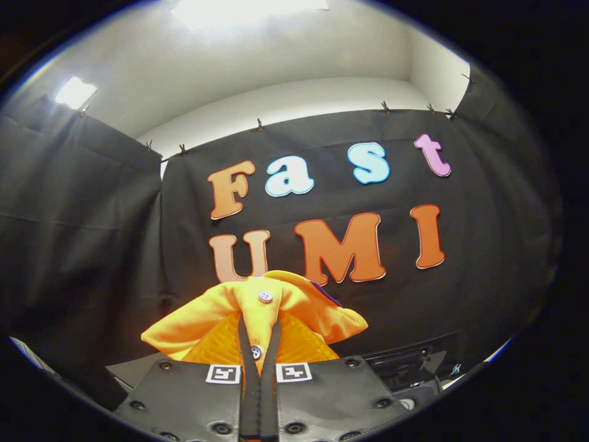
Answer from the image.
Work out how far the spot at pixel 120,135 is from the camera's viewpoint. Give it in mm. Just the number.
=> 773
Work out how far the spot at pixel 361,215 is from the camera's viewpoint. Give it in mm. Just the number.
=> 859
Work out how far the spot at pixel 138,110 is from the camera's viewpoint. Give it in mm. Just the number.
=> 1503
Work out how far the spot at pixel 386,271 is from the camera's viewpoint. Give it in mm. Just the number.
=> 768
